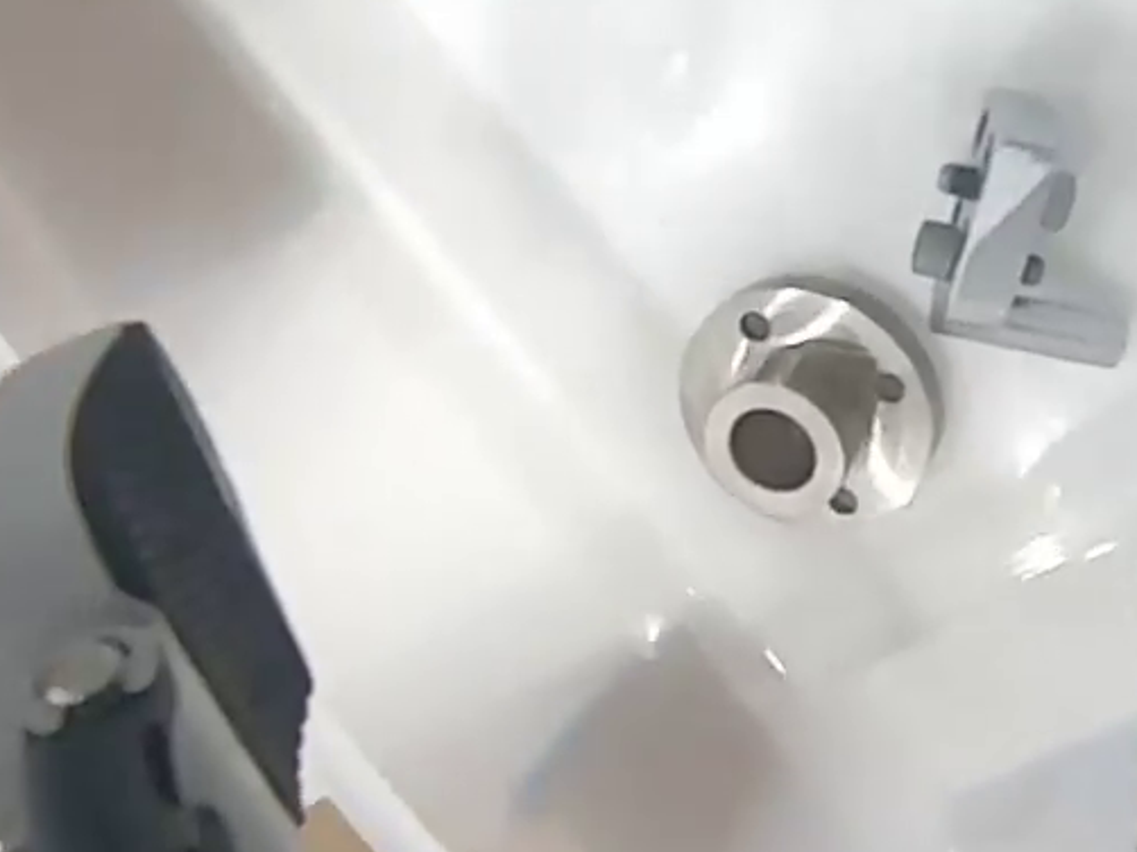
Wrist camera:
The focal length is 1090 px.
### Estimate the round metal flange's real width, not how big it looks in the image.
5.2cm

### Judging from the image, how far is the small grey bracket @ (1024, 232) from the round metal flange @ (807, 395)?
5.0cm

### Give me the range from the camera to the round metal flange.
20.9cm

